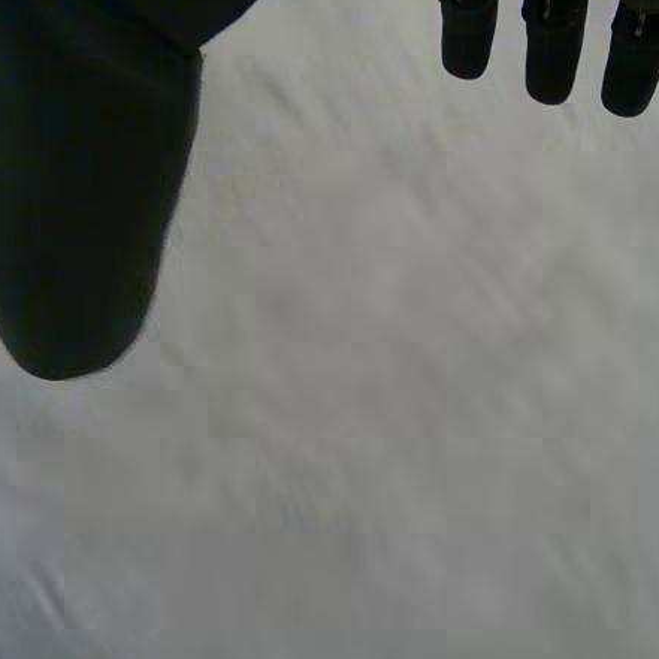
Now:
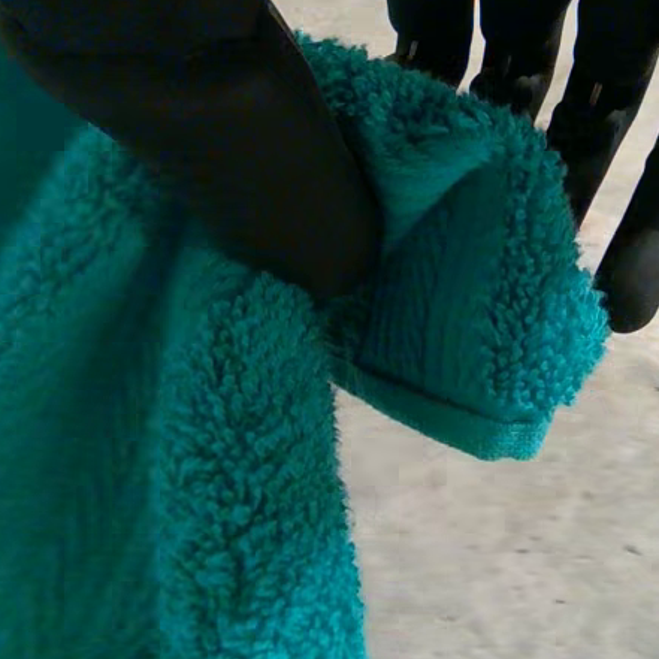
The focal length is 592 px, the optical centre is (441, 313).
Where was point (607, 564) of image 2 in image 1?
[237, 249]
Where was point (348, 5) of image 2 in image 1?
out of view
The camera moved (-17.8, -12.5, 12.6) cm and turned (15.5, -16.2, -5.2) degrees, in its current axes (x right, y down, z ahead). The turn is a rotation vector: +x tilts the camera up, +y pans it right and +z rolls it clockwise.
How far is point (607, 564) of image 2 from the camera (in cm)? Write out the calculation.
In image 1: (237, 249)
Lens distortion: small
Corrected for the turn = (237, 249) rotated by (-15.5, 16.2, 5.2) degrees = (411, 400)
Disparity in x = 411 − 607 = -196 px
Pixels from centre = 411 − 441 = -30 px
Depth = (focal length × move right − pixels from centre × move ahead) / disparity = (592 × (-17.8) − (-30) × 12.6) / (-196) = (-10537.6 − (-378)) / (-196) = -10159.6 / (-196) = 51.8 cm
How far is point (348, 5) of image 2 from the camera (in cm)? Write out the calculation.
In image 1: out of view, so can't triangulate
Estimated depth ≈ 67.7 cm
